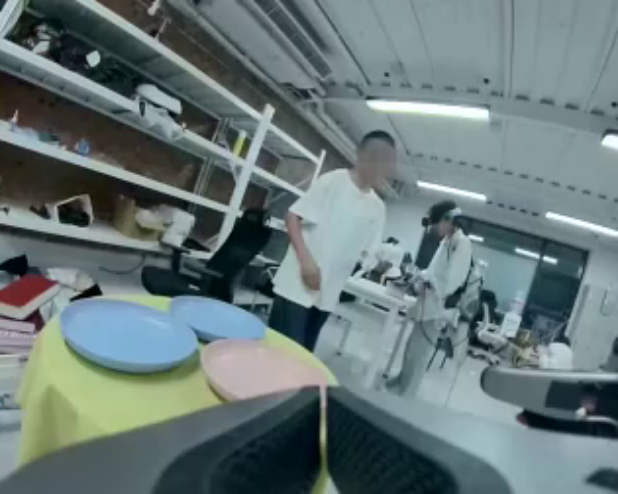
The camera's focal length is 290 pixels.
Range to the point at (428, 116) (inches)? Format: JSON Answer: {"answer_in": 128.5}
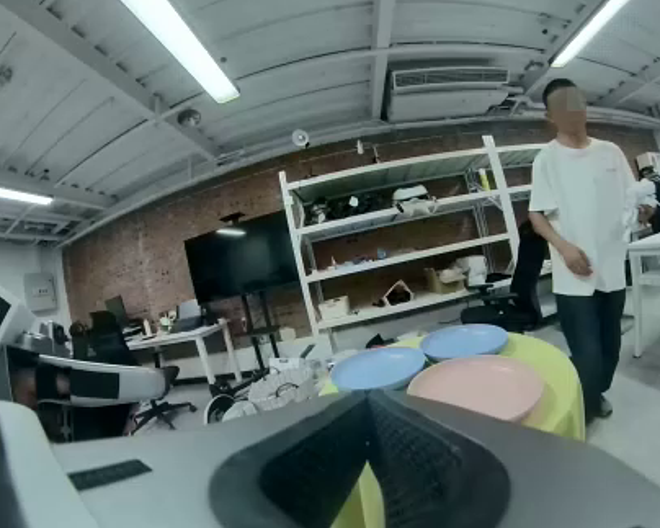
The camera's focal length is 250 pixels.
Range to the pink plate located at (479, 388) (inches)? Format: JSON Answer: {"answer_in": 15.7}
